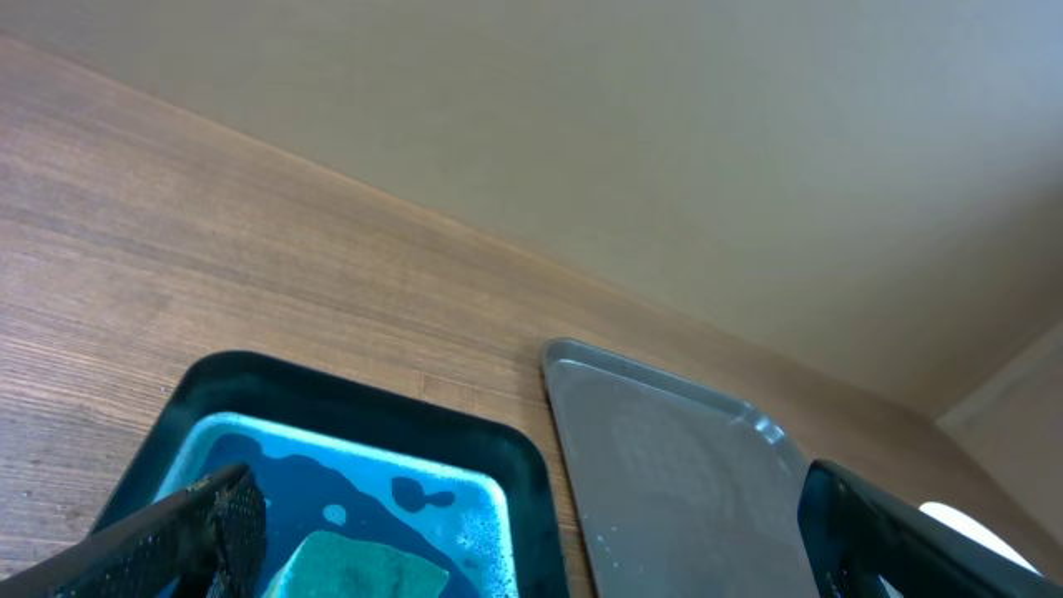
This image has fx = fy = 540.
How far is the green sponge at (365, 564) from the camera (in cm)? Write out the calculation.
Real span ≈ 6.1 cm
Opposite edges: (284, 564), (434, 564)
Apparent span = 434 - 284 = 150 px
Distance from the camera = focal length · real span / apparent span = 540 · 6.1 / 150 = 22.0 cm
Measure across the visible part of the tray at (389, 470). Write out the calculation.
Real span ≈ 20.2 cm
Opposite edges: (146, 440), (563, 561)
Apparent span = √((563 - 146)² + (561 - 440)²) = 434 px
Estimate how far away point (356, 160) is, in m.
0.58
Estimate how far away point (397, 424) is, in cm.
30.2
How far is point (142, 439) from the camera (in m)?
0.25
